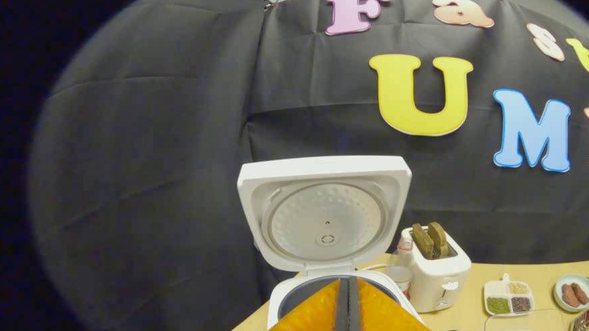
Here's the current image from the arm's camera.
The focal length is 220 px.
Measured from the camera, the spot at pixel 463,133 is 525 millimetres away.
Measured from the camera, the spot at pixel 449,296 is 308 millimetres away.
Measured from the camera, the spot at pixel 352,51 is 701 millimetres away.
